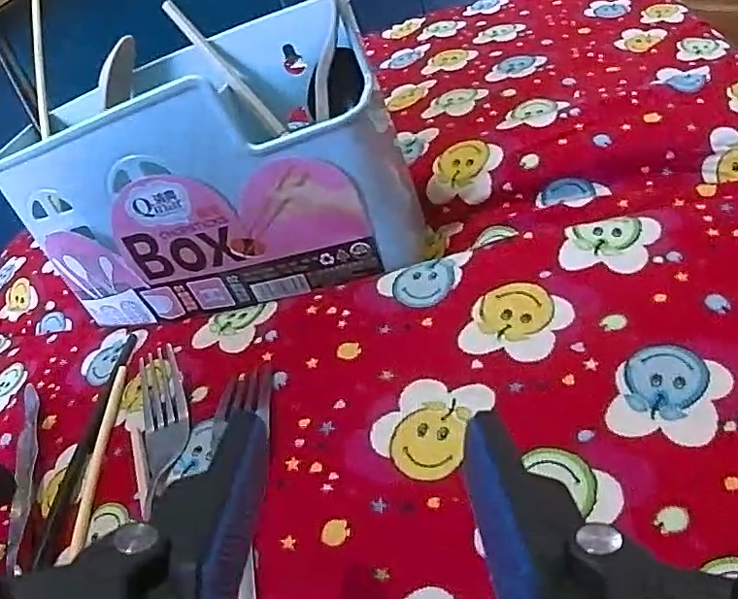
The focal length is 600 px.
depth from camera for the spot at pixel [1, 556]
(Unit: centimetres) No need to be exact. 20 cm
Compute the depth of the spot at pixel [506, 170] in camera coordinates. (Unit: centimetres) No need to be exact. 28 cm
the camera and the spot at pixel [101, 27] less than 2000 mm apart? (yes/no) yes
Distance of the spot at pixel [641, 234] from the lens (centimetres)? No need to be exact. 21 cm
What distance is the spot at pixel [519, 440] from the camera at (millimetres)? 167 mm
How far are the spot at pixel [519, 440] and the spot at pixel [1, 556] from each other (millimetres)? 215 mm
